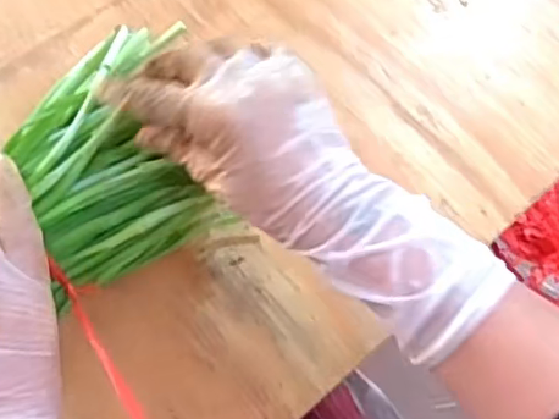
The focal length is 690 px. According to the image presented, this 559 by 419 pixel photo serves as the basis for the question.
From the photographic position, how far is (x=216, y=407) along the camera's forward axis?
39.6cm

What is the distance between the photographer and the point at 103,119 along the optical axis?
36.0 centimetres

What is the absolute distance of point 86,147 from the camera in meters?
0.36

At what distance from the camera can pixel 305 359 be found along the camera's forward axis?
40.9 centimetres

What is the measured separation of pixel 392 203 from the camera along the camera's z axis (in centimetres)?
31.3

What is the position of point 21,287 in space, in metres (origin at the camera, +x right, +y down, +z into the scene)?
(-0.122, 0.036, 0.334)

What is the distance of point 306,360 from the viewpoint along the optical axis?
1.340 feet

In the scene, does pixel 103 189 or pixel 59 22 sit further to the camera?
pixel 59 22

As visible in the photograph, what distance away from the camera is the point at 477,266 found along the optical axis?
302 millimetres

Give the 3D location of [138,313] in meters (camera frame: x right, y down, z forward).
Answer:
(-0.084, 0.061, 0.423)

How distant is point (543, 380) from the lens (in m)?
0.29

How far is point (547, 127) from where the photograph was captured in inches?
18.34

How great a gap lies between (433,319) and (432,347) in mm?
12

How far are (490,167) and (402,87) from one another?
8.3 cm

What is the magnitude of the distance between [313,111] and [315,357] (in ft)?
0.51

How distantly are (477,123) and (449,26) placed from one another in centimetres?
8.4

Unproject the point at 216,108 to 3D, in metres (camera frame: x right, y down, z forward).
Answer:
(-0.028, -0.045, 0.303)

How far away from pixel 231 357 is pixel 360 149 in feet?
0.52

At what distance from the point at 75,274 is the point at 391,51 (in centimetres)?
27.1
